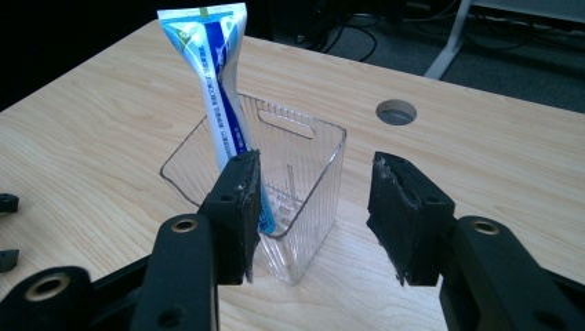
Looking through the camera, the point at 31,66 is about 22 in away.
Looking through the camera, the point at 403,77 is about 16 in away.
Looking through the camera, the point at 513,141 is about 13 in away.
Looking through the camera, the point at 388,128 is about 14 in away.
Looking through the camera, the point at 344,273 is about 10 in away.
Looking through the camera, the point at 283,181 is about 12 in away.
